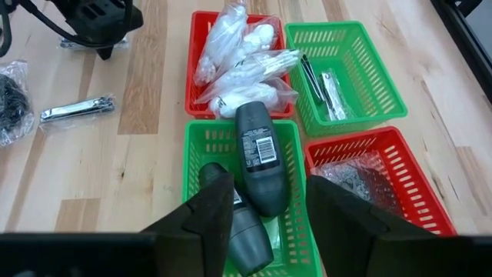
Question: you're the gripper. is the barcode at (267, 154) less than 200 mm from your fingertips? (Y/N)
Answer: Y

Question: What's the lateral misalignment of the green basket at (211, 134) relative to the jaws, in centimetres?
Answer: 4.7 cm to the left or so.

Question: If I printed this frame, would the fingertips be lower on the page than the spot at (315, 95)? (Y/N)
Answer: Y.

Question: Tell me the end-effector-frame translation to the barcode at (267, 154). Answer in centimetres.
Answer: The gripper should go 0.9 cm to the right, 3.7 cm down and 11.5 cm forward.

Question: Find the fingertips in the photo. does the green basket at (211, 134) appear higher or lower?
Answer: In the photo, the green basket at (211, 134) appears higher than the fingertips.

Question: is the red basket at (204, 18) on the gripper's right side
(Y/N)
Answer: N

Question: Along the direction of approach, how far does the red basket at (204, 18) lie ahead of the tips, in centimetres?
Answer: 25.7 cm in the pointing direction.

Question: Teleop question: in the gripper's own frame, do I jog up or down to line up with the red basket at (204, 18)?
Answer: It's up in the gripper's frame.

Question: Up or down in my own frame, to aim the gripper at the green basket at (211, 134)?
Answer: Move down.

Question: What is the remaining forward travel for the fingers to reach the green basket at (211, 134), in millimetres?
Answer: Looks like 150 mm.

